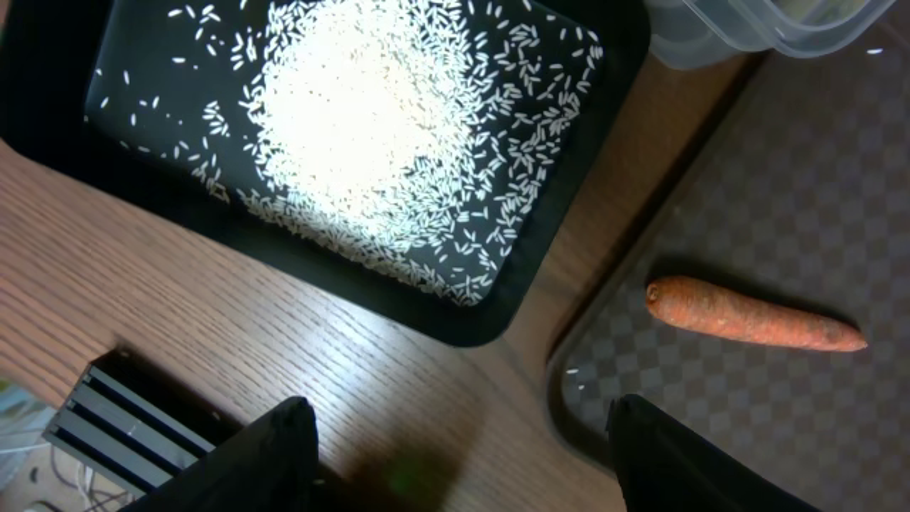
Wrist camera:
Which horizontal direction does the black tray at 54,27 take toward the orange carrot in this image, right or left? Answer: right
For the gripper to avoid the black tray at 54,27, is the correct image-space direction down or up? Answer: down
From what you can see on screen, is the orange carrot up or down from the black tray at 54,27? Answer: down
If the camera-carrying gripper advances 300 mm, do the fingertips stop short of the point even with the orange carrot? Answer yes or no. Answer: no
